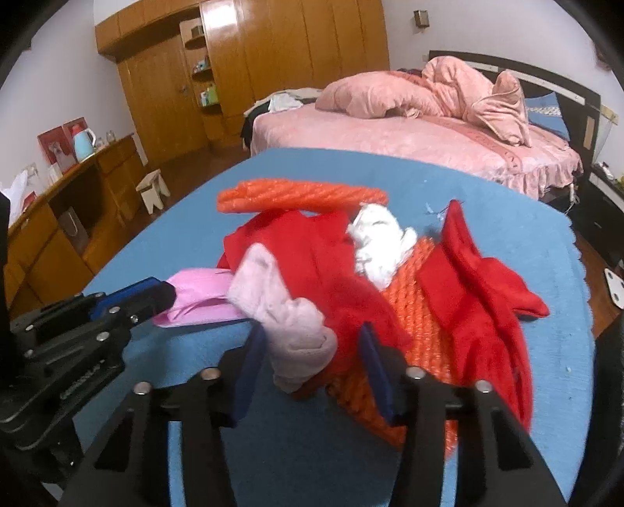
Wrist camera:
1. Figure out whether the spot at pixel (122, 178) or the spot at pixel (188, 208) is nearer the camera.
spot at pixel (188, 208)
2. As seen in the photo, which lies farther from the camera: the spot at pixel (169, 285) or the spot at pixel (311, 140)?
spot at pixel (311, 140)
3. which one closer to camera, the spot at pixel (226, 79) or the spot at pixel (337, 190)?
spot at pixel (337, 190)
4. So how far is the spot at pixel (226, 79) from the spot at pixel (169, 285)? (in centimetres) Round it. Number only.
299
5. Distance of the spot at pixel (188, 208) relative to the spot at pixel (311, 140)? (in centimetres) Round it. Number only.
42
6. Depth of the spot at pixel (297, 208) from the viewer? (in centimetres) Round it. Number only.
15
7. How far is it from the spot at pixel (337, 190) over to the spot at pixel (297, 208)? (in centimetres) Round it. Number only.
3
